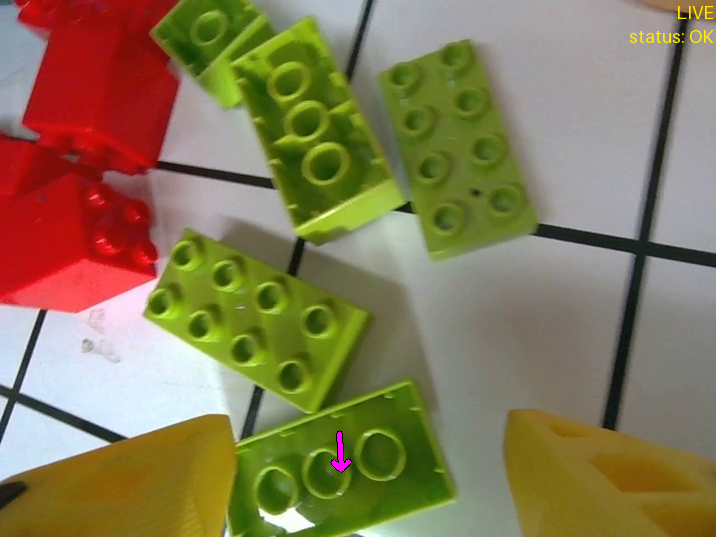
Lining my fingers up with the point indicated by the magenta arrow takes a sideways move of 0.006 m to the left.
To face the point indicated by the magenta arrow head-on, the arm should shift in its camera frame down.
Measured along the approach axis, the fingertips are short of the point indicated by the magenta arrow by 0.016 m.
